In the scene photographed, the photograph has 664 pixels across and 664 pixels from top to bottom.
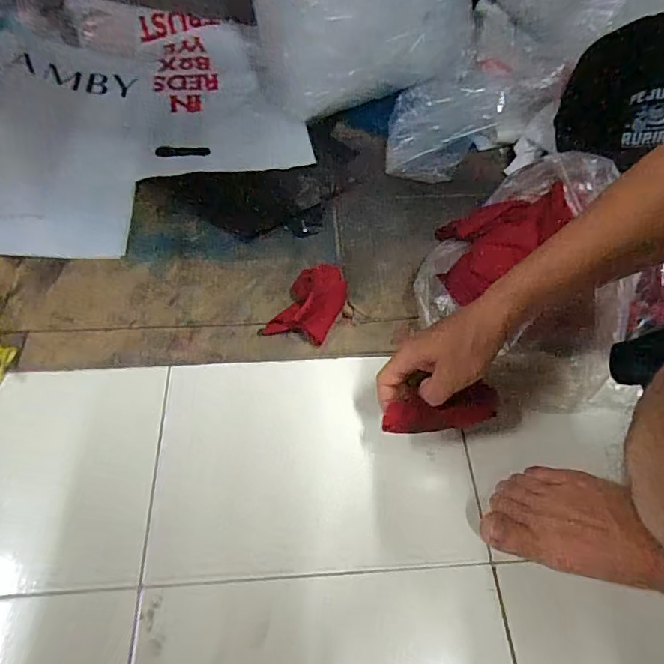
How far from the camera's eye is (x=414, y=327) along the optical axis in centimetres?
54.9

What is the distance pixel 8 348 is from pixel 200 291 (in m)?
0.209

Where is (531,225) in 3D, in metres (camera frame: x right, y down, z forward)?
(0.228, -0.121, 0.547)

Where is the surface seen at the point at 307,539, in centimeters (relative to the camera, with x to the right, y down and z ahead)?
(-2.2, 18.8, 43.5)

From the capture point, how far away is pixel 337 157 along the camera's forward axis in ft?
2.229

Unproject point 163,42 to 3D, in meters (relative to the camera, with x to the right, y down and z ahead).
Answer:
(-0.295, -0.508, 0.843)

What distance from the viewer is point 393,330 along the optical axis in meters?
0.545

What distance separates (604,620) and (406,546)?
16.7 centimetres

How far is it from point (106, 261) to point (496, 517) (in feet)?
1.684

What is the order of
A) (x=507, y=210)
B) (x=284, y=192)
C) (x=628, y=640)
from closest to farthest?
1. (x=628, y=640)
2. (x=507, y=210)
3. (x=284, y=192)

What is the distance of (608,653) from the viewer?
15.09 inches

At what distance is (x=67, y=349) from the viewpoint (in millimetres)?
527

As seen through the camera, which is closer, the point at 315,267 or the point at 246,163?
the point at 315,267

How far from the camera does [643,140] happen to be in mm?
563

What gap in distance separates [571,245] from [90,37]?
874mm

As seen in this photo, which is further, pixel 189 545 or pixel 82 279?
pixel 82 279

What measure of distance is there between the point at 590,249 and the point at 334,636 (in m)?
0.362

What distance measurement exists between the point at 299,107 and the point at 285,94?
2.8 centimetres

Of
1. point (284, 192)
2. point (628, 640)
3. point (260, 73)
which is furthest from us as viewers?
point (260, 73)

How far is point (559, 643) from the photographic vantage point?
38.9cm

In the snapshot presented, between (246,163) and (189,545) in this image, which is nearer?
(189,545)

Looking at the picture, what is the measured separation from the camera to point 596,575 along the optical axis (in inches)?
15.68

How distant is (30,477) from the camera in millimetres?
471
